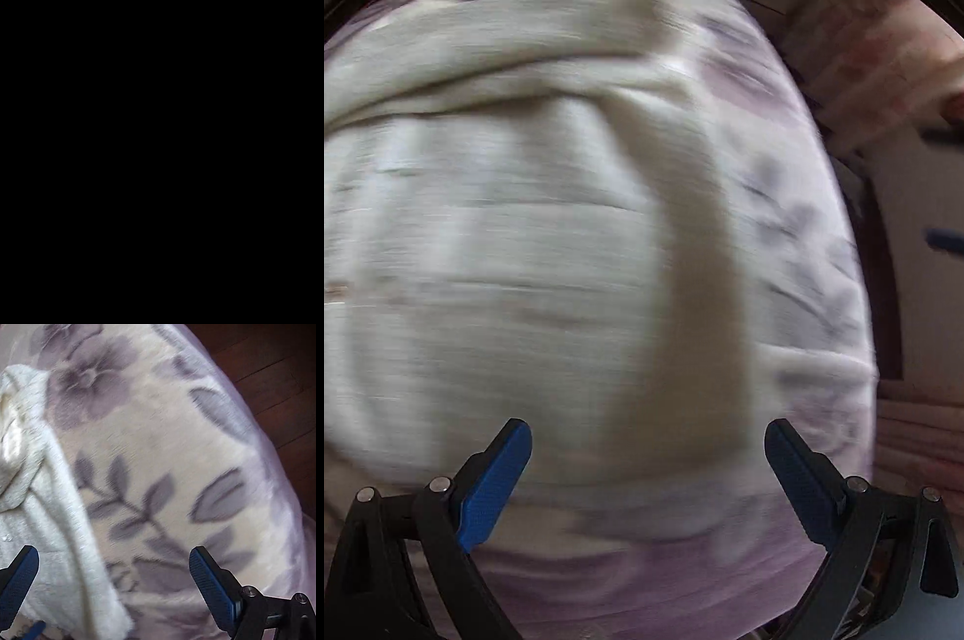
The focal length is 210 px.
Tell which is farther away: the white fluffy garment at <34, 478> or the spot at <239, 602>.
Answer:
the white fluffy garment at <34, 478>
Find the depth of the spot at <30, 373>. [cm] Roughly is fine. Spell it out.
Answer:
twenty-seven centimetres
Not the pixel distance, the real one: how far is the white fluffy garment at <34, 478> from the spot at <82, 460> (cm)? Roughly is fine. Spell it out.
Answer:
nine centimetres
